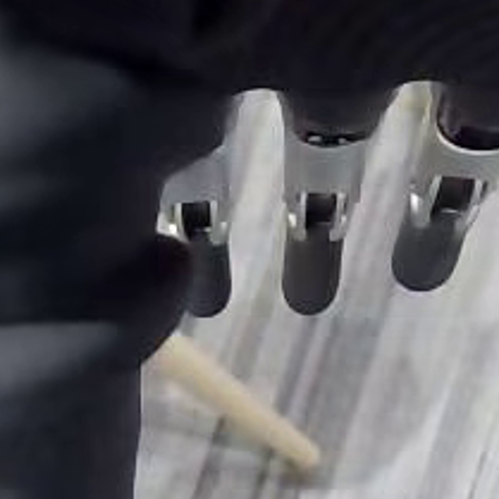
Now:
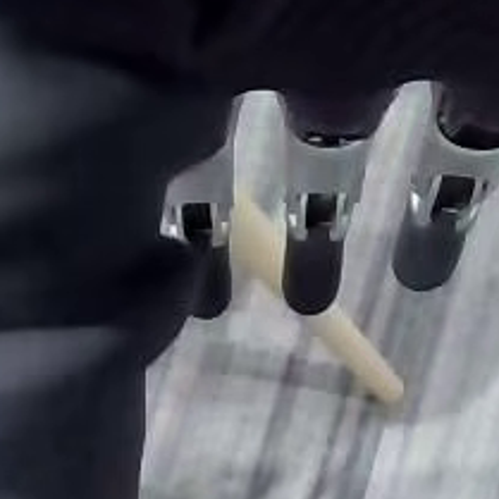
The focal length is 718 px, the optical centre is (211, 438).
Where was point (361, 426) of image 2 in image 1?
[281, 488]
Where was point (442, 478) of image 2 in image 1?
out of view
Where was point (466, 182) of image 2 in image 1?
on the gripper
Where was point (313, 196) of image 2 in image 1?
on the gripper
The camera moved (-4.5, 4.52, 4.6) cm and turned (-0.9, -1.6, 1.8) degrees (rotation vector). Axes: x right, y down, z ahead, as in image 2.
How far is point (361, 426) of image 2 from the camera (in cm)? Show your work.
Match in image 1: (281, 488)
Lens distortion: small
Corrected for the turn = (281, 488) rotated by (0.9, 1.6, -1.8) degrees = (303, 474)
Disparity in x = 303 - 361 = -58 px
Pixels from centre = 303 - 211 = 92 px
Depth = (focal length * move right - pixels from centre * move ahead) / disparity = (718 * (-4.5) - 92 * 4.6) / (-58) = (-3231 - 423.2) / (-58) = -3654.2 / (-58) = 63.0 cm
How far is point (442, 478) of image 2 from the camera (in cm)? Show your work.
Match in image 1: out of view, so can't triangulate
Estimated depth: about 58.1 cm
